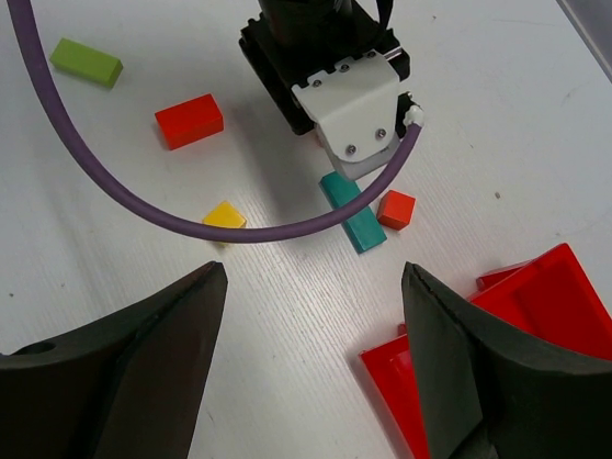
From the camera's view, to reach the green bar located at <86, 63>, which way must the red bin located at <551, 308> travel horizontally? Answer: left
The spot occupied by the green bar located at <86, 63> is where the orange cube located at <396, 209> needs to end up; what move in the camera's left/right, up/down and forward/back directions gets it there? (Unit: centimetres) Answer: left 26.4, up 12.3, back 1.0
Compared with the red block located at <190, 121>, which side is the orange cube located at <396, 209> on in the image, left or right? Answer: right
